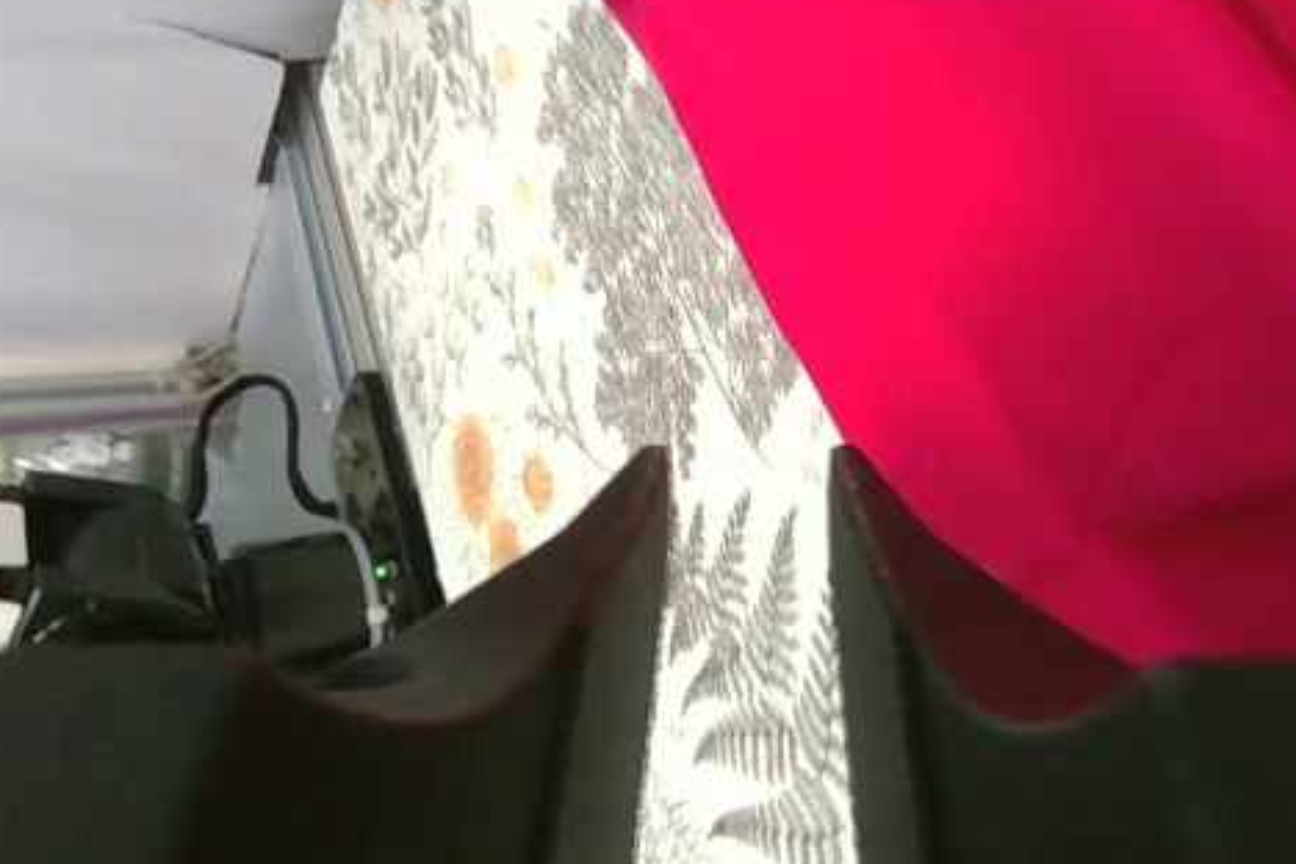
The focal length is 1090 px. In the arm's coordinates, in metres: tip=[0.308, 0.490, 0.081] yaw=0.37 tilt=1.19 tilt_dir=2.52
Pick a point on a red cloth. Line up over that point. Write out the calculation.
Red cloth: at (1139, 31)
Going straight down, the gripper lands at: (981, 449)
Gap right in the picture ~ 0.033 m
Gap up in the picture ~ 0.059 m
Picture right, in the arm's axes = (cos(yaw), sin(yaw)) = (cos(0.37), sin(0.37)) = (0.932, 0.362)
Picture up, in the arm's axes = (-sin(yaw), cos(yaw)) = (-0.362, 0.932)
Move = gap right * picture right + gap up * picture up = 0.033 * (0.932, 0.362) + 0.059 * (-0.362, 0.932) = (0.009, 0.067) m
New position = tip + move = (0.308, 0.490) + (0.009, 0.067) = (0.317, 0.557) m
Distance to move = sqrt(0.009**2 + 0.067**2) = 0.068 m
Lined up before the move (within 0.02 m)? 0.068 >= 0.02, so no
